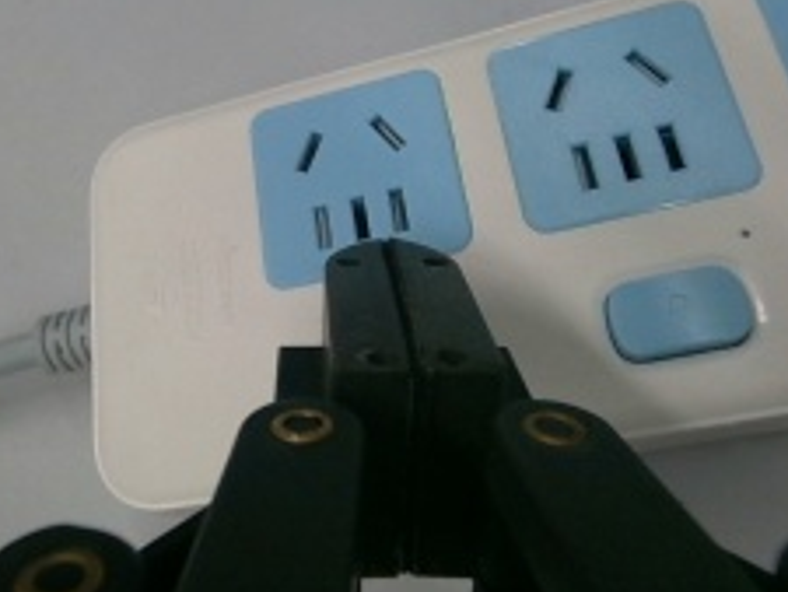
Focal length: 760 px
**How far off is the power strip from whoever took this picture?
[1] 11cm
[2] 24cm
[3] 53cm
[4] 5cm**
[1] 11cm

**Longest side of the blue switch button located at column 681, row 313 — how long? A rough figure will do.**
2cm

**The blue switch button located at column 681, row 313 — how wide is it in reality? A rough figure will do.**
1cm

